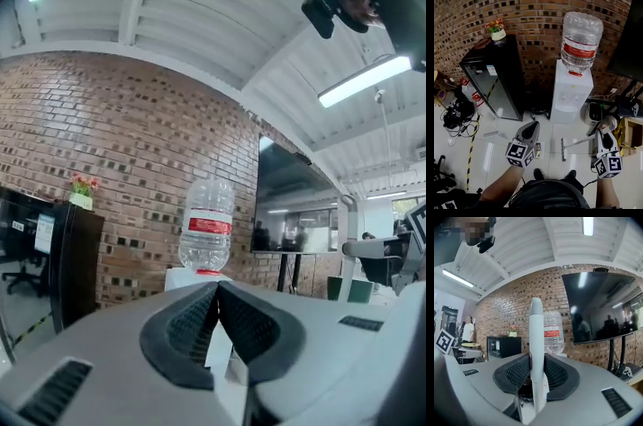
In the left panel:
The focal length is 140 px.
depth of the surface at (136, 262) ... 29.5 inches.
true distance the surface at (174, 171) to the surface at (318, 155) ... 114.6 inches.
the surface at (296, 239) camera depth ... 32.4 inches.
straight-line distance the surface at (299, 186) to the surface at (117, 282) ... 54.0 inches.
